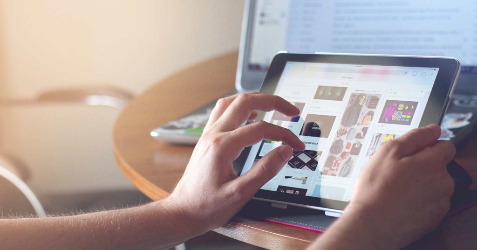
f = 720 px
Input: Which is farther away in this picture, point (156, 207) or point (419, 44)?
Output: Point (419, 44)
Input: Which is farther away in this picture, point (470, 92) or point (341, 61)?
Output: Point (470, 92)
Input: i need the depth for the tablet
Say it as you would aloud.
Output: Seventy-nine centimetres
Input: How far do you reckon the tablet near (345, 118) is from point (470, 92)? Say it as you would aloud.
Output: Thirty-three centimetres
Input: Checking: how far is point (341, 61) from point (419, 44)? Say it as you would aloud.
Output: Twenty-nine centimetres
